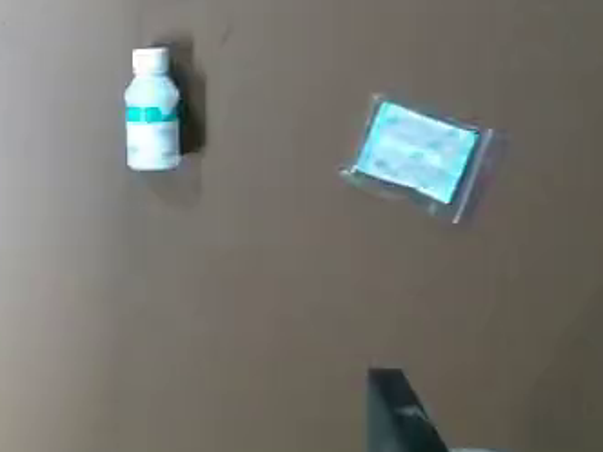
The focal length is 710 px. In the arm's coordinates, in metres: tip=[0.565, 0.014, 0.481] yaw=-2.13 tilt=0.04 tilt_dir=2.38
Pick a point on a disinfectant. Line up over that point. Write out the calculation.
Disinfectant: at (151, 97)
Going straight down, the gripper lands at: (204, 110)
Gap right in the image ≈ -0.042 m
Gap up in the image ≈ 0.016 m
Image right, in the arm's axes = (cos(yaw), sin(yaw)) = (cos(-2.13), sin(-2.13)) = (-0.531, -0.848)
Image up, in the arm's axes = (-sin(yaw), cos(yaw)) = (0.848, -0.531)
Move = gap right × image right + gap up × image up = -0.042 × (-0.531, -0.848) + 0.016 × (0.848, -0.531) = (0.036, 0.027) m
Target = tip + move = (0.565, 0.014) + (0.036, 0.027) = (0.601, 0.041) m
Distance to move = √(0.036² + 0.027²) = 0.045 m
Lined up before moving (within 0.02 m)? 0.045 ≥ 0.02, so no
